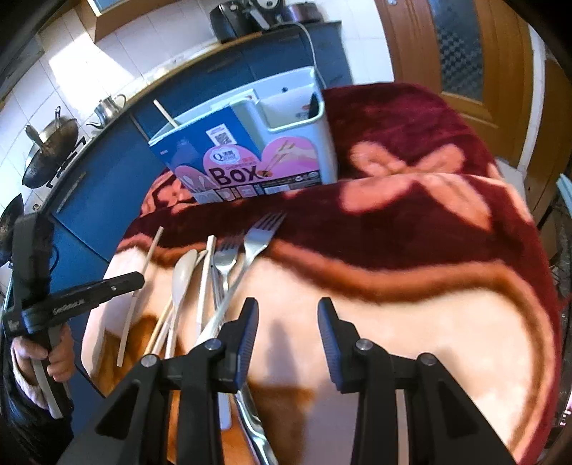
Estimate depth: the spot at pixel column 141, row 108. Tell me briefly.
448 millimetres, roughly.
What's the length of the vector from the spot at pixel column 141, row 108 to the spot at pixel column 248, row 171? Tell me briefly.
Close to 579 millimetres.
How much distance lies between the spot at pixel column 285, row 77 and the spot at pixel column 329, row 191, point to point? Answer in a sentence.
I get 128 millimetres.
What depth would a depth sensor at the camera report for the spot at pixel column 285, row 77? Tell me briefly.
169 millimetres.
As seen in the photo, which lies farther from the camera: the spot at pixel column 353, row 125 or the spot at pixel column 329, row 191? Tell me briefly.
The spot at pixel column 353, row 125, by depth.
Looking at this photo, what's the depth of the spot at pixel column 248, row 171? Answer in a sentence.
It's 204 millimetres away.
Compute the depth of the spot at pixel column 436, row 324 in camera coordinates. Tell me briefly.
About 107 millimetres from the camera.
